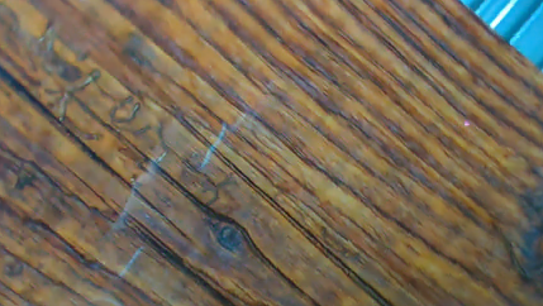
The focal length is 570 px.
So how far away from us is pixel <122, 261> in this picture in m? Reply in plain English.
Depth: 0.506 m.
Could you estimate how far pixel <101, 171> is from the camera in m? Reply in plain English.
Around 0.496 m.
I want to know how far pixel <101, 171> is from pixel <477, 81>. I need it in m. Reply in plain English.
About 0.330 m.
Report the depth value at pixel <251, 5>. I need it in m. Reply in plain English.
0.478 m or so.
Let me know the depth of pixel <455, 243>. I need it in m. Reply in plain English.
It's 0.503 m away.
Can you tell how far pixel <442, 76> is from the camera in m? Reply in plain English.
Estimated at 0.484 m.
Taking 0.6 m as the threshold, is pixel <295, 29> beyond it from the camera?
No.
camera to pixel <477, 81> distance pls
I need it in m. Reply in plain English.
0.484 m, roughly.
